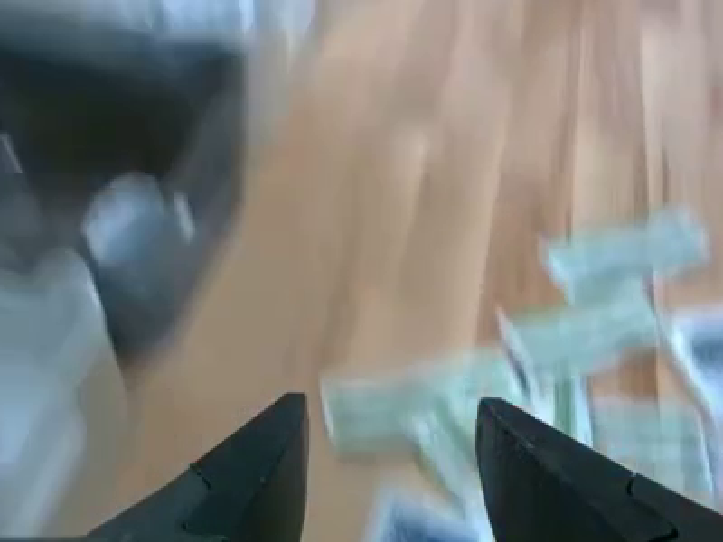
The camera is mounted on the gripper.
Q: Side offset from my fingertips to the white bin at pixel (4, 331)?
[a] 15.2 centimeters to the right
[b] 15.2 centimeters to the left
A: [b] 15.2 centimeters to the left
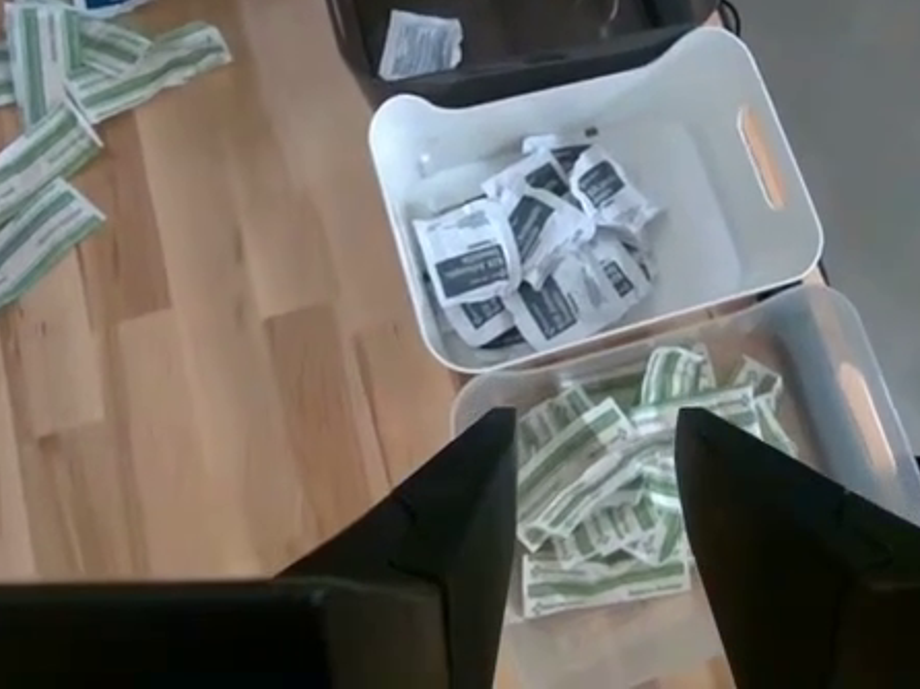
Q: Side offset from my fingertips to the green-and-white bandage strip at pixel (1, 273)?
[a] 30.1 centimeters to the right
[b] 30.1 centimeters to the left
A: [b] 30.1 centimeters to the left
